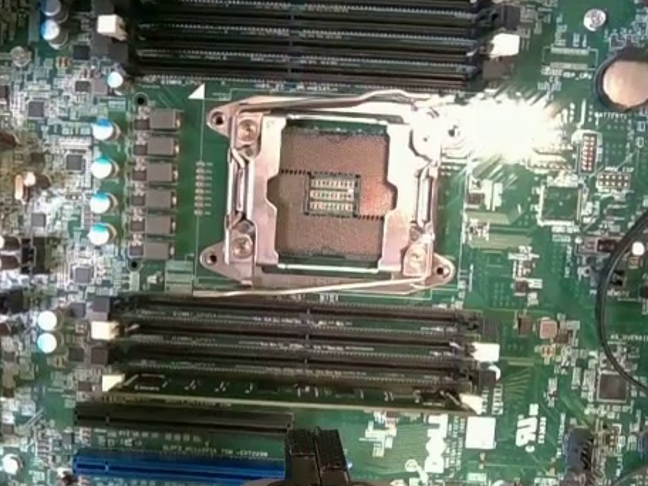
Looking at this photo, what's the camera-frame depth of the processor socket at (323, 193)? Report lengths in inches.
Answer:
9.0
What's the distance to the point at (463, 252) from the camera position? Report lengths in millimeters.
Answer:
233
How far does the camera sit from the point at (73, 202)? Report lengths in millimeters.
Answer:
223
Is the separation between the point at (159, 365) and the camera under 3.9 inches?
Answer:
No
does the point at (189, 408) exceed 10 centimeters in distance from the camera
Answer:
Yes
